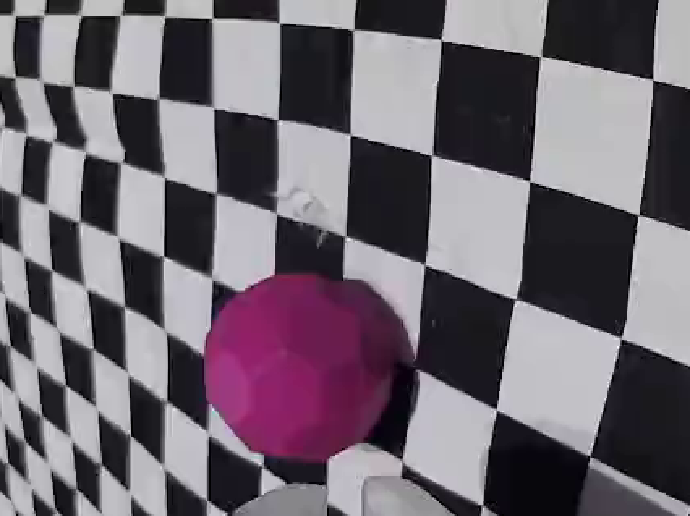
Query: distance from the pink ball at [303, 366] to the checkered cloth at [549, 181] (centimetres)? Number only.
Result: 5.0
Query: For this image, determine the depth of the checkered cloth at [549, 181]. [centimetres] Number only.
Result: 13.1
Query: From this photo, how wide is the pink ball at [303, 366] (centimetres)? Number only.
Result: 3.9
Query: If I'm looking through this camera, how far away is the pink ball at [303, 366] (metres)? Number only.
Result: 0.145
